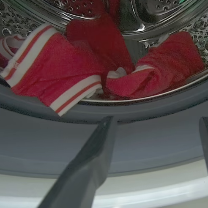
The spot at pixel (126, 204) is at a depth of 229 mm.
The distance from the camera to the spot at pixel (164, 181) is 218 mm.
The distance from the spot at pixel (9, 140) to the spot at pixel (3, 127) is 14 mm.
